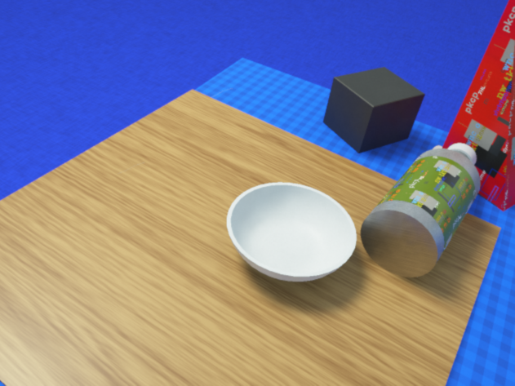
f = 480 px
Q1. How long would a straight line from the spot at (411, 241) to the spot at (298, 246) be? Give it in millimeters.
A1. 92 mm

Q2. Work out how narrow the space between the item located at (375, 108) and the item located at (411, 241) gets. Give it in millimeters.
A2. 65 mm

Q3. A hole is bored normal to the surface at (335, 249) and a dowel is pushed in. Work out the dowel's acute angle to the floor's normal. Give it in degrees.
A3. 48 degrees

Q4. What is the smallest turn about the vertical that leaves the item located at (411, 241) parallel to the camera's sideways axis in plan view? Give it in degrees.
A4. 54 degrees

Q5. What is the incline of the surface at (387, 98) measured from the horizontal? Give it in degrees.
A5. 1 degree

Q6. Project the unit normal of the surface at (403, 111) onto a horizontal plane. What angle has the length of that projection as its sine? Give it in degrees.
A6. 90 degrees

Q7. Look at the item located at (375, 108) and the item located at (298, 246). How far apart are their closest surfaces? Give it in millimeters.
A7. 126 mm

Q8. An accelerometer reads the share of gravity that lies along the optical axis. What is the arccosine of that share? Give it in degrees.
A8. 49 degrees

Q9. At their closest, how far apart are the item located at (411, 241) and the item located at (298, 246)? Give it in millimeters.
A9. 6 mm

